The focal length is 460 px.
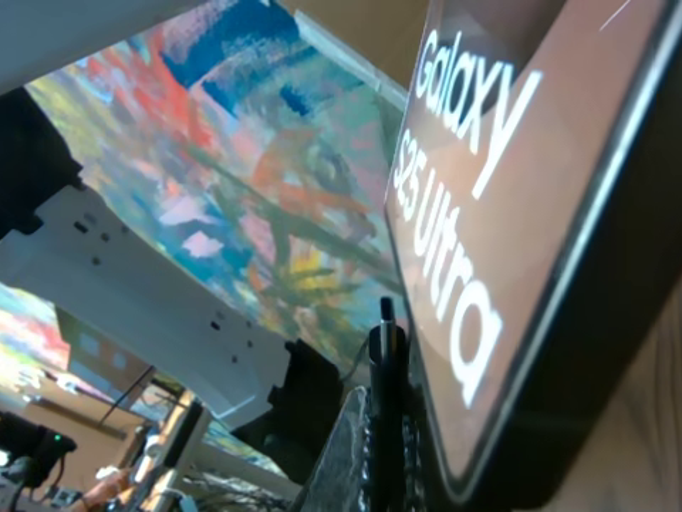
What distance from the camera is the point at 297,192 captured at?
105.4 centimetres

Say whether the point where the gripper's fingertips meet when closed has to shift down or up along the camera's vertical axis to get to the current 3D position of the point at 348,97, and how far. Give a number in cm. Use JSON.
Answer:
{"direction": "up", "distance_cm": 32.0}

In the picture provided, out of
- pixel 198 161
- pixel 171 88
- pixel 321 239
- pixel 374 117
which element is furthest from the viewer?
pixel 321 239

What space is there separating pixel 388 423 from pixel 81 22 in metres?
0.20

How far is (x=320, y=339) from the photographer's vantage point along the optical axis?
1.54 m

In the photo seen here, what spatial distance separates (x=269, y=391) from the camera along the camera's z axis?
358 mm

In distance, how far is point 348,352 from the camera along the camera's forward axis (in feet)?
5.10

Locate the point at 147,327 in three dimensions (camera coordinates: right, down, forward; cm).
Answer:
(-12.8, 4.8, 31.7)

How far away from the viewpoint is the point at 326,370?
1.294 feet

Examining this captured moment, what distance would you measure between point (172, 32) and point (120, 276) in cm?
70.2

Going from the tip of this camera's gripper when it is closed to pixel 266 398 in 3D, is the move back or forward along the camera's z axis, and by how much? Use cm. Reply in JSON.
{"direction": "forward", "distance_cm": 26.3}

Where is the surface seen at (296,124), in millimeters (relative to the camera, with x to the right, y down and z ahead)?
(-86, -258, 914)

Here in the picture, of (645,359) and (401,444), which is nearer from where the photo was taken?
(401,444)

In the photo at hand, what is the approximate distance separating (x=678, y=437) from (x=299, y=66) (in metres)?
0.77

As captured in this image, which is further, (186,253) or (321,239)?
(186,253)

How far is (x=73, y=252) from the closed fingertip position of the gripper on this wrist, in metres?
0.27

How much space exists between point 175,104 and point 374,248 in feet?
1.75

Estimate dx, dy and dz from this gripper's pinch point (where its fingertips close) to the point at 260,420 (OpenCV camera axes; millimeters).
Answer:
(-68, 91, 263)

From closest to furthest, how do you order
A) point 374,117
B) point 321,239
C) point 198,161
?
point 374,117, point 198,161, point 321,239

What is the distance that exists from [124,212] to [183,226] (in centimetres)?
17.9

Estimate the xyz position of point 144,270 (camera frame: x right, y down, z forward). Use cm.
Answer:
(-13.3, 1.0, 32.3)

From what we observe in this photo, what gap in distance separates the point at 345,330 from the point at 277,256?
35.4 centimetres

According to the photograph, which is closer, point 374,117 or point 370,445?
point 370,445

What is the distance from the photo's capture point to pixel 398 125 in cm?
83.6

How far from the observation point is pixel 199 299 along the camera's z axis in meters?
0.34

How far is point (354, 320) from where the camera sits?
1.40 meters

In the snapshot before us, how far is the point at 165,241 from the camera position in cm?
137.1
